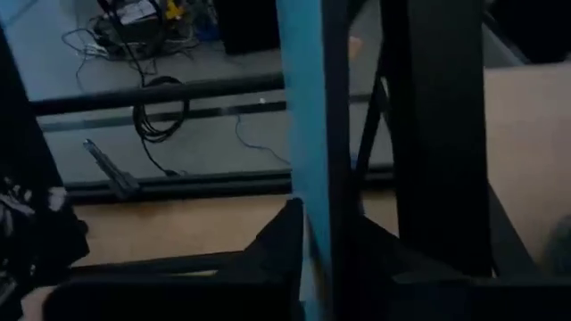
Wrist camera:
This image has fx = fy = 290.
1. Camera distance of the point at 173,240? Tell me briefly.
The point at 173,240 has a depth from the camera of 29.3 cm.
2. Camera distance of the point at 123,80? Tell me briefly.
The point at 123,80 has a depth from the camera of 179.7 cm.
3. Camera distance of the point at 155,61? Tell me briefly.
The point at 155,61 has a depth from the camera of 190.6 cm.
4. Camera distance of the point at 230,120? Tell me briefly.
The point at 230,120 has a depth from the camera of 147.3 cm.
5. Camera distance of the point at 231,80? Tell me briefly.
The point at 231,80 has a depth from the camera of 21.7 cm.
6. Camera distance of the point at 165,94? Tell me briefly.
The point at 165,94 has a depth from the camera of 21.6 cm.
